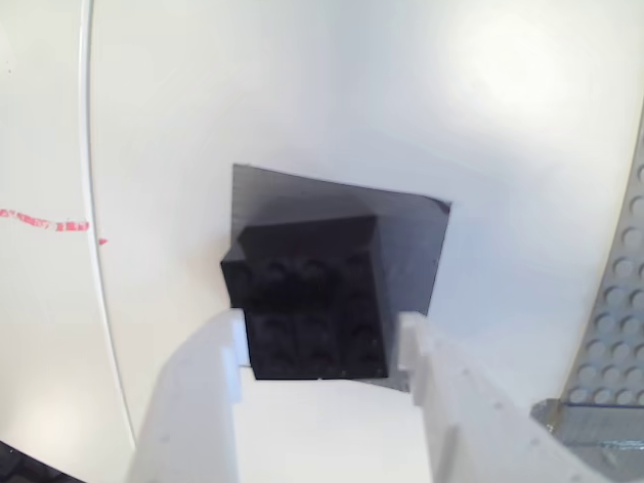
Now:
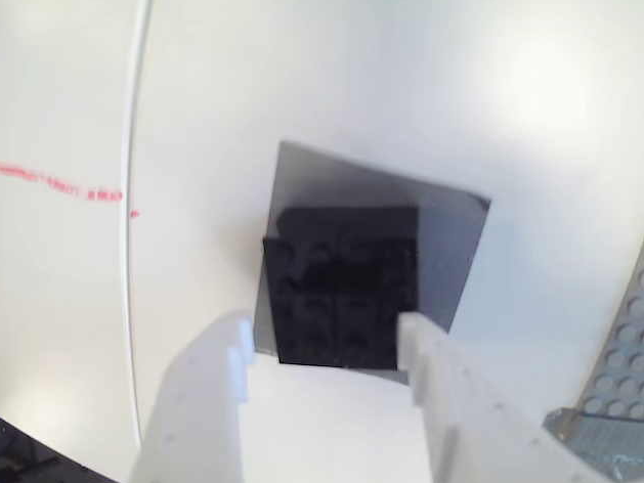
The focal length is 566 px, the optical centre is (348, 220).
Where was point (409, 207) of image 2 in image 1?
[367, 216]
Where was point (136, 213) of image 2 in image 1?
[104, 240]
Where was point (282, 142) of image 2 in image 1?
[234, 165]
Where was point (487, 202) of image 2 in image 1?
[448, 204]
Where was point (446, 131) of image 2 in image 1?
[400, 136]
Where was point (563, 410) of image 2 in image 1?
[548, 401]
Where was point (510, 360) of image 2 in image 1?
[488, 357]
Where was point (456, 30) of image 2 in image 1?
[401, 31]
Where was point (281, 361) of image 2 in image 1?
[257, 378]
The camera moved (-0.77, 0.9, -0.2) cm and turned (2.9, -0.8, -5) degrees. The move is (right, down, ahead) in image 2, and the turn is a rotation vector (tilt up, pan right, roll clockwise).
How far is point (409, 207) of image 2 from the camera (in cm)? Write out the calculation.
Same point in image 1: (367, 216)
Lens distortion: small
Corrected for the turn = (367, 216) rotated by (-2.9, 0.8, 5) degrees = (374, 247)
Parallax in y = 247 - 207 = 40 px
Pixels from centre = 247 - 220 = 27 px
Depth = (focal length × move down - pixels from centre × move ahead) / parallax = (566 × 0.9 - 27 × (-0.2)) / 40 = (509.4 - (-5.4)) / 40 = 514.8 / 40 = 12.9 cm
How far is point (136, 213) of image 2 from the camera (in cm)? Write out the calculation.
Same point in image 1: (104, 240)
Lens distortion: too large to triangulate
Depth ≈ 14.3 cm
